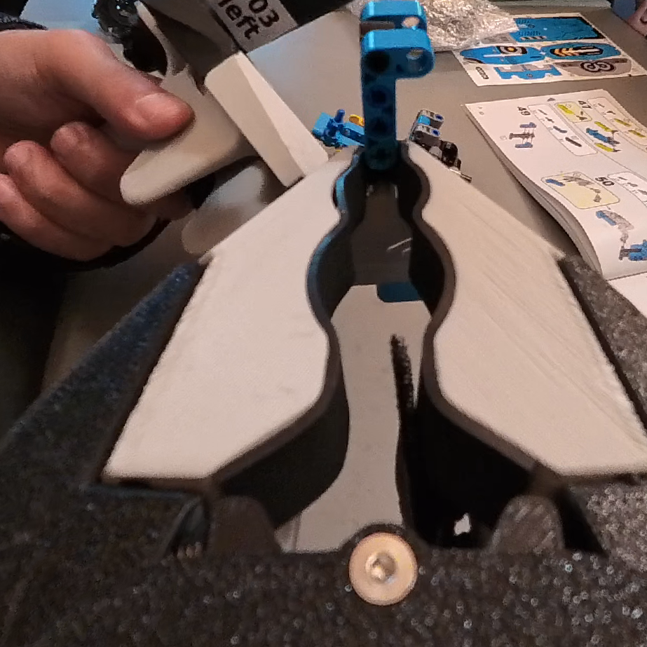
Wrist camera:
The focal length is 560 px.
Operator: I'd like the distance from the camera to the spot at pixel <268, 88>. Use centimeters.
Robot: Approximately 16.5 cm.
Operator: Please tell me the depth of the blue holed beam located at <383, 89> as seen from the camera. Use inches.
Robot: About 4.4 in.
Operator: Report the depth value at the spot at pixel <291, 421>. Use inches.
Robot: Around 2.9 in.
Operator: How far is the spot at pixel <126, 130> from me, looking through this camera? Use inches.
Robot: Roughly 7.3 in.
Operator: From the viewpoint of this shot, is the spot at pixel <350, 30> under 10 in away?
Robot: no
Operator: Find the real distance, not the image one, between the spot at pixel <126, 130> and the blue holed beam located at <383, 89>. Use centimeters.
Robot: It comes to 10.8 cm.
